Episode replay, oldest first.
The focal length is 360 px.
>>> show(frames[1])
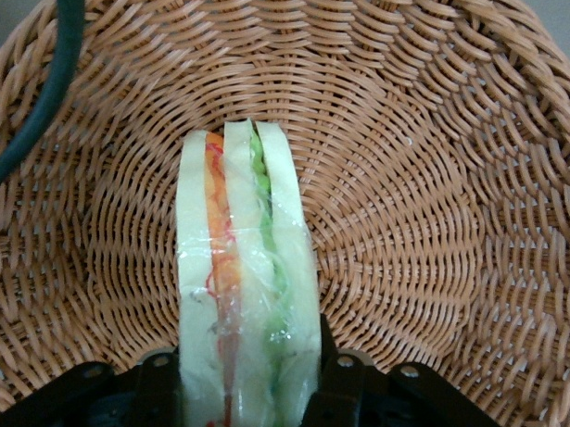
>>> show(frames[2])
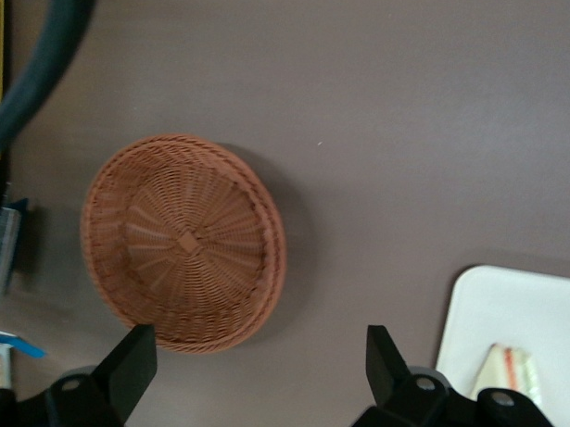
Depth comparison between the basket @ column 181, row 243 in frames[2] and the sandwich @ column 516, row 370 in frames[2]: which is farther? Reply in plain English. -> Between the basket @ column 181, row 243 in frames[2] and the sandwich @ column 516, row 370 in frames[2], the object deeper in the scene is the basket.
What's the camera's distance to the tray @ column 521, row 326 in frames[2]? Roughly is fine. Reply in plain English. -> The camera's distance to the tray @ column 521, row 326 in frames[2] comes out to 17in.
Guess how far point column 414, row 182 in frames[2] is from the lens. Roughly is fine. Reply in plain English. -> The estimated depth of point column 414, row 182 in frames[2] from the camera is 17in.
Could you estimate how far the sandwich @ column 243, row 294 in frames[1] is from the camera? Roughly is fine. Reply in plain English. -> The sandwich @ column 243, row 294 in frames[1] has a depth from the camera of 5in.
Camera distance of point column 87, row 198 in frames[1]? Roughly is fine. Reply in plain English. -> The distance from the camera to point column 87, row 198 in frames[1] is 8in.
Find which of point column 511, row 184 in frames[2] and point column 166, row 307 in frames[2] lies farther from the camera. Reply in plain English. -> Looking at point column 511, row 184 in frames[2] and point column 166, row 307 in frames[2], the one further back is point column 166, row 307 in frames[2].
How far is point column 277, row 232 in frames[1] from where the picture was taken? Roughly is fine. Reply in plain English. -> Relative to the camera, point column 277, row 232 in frames[1] sits at a depth of 5in.
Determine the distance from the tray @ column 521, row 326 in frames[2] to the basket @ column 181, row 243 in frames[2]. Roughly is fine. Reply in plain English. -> Between the tray @ column 521, row 326 in frames[2] and the basket @ column 181, row 243 in frames[2], the distance is 18in.
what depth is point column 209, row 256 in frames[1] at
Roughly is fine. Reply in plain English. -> Point column 209, row 256 in frames[1] has a depth from the camera of 5in.
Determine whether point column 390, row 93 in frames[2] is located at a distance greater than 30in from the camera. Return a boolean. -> False
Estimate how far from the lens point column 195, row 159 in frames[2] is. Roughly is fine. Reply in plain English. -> The depth at point column 195, row 159 in frames[2] is 19in.
